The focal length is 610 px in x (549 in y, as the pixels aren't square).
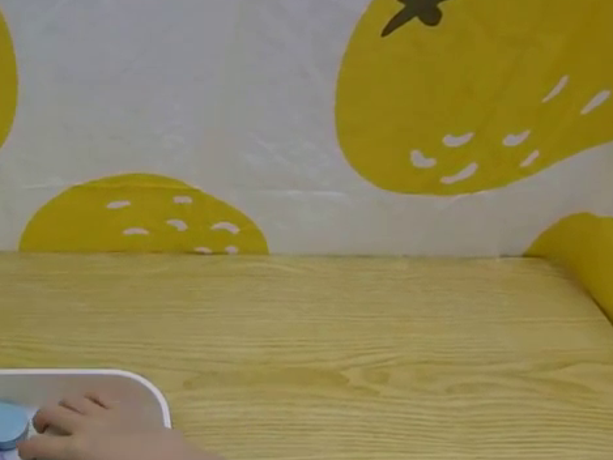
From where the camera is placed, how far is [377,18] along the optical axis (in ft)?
1.784

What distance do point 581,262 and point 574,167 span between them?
146 millimetres

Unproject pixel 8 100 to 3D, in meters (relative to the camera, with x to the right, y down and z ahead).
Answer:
(-0.269, -0.135, 0.516)

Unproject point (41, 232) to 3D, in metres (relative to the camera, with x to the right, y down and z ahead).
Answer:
(-0.304, 0.001, 0.658)

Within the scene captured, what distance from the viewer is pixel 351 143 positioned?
2.124 feet

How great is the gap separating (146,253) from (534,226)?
470mm

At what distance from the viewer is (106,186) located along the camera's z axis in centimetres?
62.5

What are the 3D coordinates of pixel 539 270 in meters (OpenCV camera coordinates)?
(0.278, 0.059, 0.858)

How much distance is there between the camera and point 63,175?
0.602m

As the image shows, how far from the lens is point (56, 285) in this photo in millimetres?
650

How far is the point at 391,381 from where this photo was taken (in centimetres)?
65.5

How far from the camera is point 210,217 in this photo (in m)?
0.690

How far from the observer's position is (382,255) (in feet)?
2.640

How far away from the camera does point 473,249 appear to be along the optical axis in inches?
33.03

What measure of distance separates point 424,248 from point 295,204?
203mm
